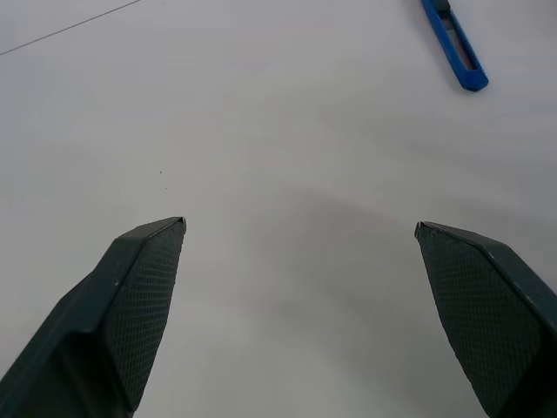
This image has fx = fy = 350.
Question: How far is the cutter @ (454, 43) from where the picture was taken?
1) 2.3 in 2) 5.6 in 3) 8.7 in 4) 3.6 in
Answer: 3

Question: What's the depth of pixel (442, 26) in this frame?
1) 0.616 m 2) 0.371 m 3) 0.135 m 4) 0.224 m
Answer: 4

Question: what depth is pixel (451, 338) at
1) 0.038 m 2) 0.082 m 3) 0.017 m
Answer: 2

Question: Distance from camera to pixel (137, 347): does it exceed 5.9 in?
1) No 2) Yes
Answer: 1

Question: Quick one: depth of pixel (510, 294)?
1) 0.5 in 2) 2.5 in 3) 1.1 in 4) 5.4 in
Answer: 2

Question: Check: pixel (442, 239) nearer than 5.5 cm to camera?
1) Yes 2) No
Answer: 2

